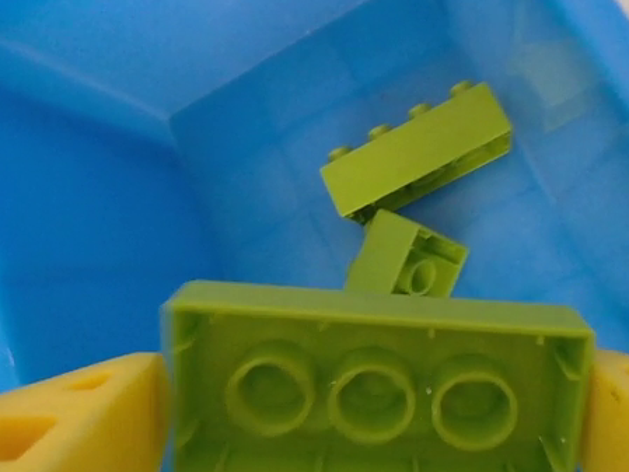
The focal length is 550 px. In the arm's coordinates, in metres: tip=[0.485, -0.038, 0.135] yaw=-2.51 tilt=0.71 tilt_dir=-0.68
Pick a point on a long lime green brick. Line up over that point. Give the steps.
Long lime green brick: at (378, 395)
Spot straight below the gripper: (366, 380)
Gap right in the image: about 0.002 m
Gap up in the image: about -0.002 m
Image right, in the arm's axes = (cos(yaw), sin(yaw)) = (cos(-2.51), sin(-2.51)) = (-0.807, -0.590)
Image up, in the arm's axes = (-sin(yaw), cos(yaw)) = (0.590, -0.807)
Move = gap right * image right + gap up * image up = 0.002 * (-0.807, -0.590) + (-0.002) * (0.590, -0.807) = (-0.003, 0.000) m
Goal = tip + move = (0.485, -0.038) + (-0.003, 0.000) = (0.482, -0.038) m
Length of the move = sqrt((-0.003)^2 + 0.000^2) = 0.003 m
Already lined up (within 0.02 m)? 0.003 < 0.02, so yes
